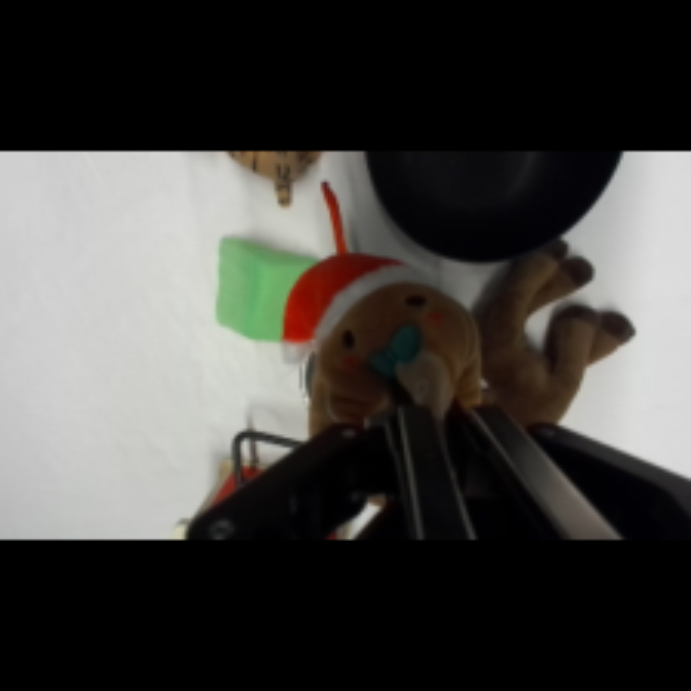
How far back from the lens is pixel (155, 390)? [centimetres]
Depth: 40.1 cm.
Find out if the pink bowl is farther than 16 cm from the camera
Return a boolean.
I can't find the pink bowl in this picture.
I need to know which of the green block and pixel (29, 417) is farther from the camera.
Looks like pixel (29, 417).
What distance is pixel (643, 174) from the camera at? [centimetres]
I'd say 30.6 cm.
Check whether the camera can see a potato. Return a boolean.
False
